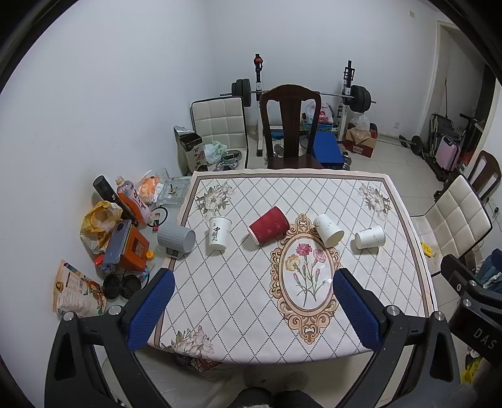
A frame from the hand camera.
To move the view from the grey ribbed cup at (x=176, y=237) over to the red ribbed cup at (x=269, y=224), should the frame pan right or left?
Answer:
right
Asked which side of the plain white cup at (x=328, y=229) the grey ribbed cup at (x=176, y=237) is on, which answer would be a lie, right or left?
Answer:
right
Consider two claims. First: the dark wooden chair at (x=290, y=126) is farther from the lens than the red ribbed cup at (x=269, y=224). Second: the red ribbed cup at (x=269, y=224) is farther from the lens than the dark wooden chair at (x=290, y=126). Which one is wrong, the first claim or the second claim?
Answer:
the second claim
